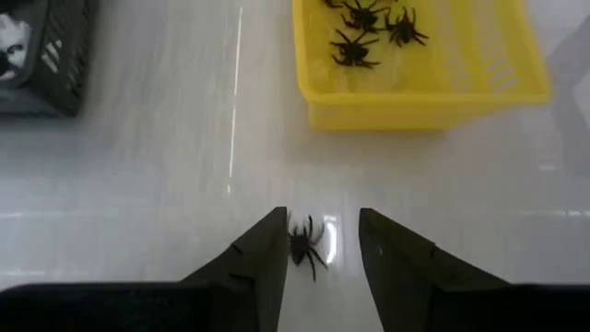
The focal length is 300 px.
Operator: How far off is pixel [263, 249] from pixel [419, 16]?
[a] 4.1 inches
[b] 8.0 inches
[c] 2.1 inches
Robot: [b] 8.0 inches
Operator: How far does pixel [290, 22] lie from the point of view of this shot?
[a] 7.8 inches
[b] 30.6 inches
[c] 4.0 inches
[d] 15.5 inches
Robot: [a] 7.8 inches
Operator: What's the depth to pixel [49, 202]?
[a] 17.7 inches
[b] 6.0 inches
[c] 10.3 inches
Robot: [b] 6.0 inches
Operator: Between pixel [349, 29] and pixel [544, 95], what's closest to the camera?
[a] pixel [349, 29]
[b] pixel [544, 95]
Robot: [b] pixel [544, 95]
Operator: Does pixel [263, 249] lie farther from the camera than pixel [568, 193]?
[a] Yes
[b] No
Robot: [b] No
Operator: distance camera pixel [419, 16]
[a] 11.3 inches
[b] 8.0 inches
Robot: [b] 8.0 inches
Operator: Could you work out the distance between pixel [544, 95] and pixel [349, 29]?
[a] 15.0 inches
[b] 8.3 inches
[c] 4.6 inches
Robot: [c] 4.6 inches
